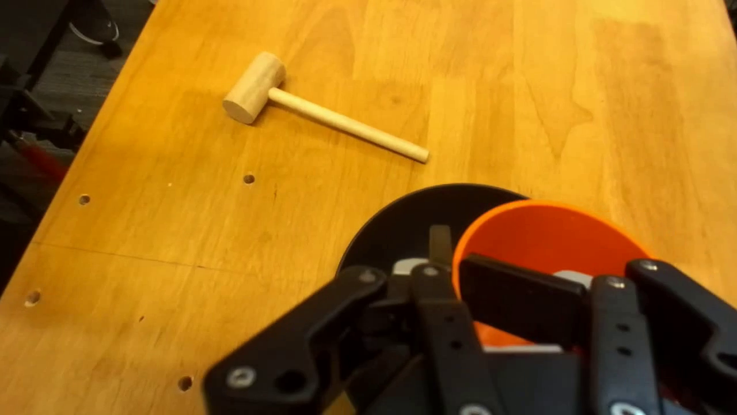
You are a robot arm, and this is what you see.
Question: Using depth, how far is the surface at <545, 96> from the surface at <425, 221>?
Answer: 202 millimetres

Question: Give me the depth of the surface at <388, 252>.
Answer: 278 millimetres

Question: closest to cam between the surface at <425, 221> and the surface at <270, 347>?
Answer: the surface at <270, 347>

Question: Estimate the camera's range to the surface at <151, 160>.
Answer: 359 millimetres

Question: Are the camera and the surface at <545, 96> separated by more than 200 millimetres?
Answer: yes

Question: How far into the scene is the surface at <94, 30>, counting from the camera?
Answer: 1452 millimetres

